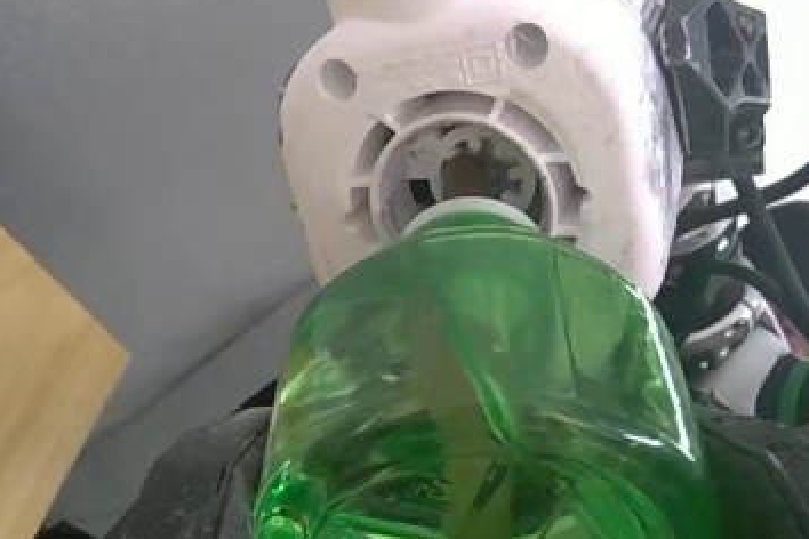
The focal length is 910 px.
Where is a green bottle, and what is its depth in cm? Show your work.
Location: (487, 517)
Edges: (269, 465), (692, 426)
Size in the image = sqrt((692 - 269)^2 + (465 - 426)^2) = 425 px
True size ≈ 3.6 cm
Distance from the camera = focal length * true size / size in the image = 910 * 3.6 / 425 = 7.7 cm
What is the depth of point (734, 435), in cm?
8.2
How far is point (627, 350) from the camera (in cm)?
8.3
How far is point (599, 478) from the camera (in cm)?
7.5
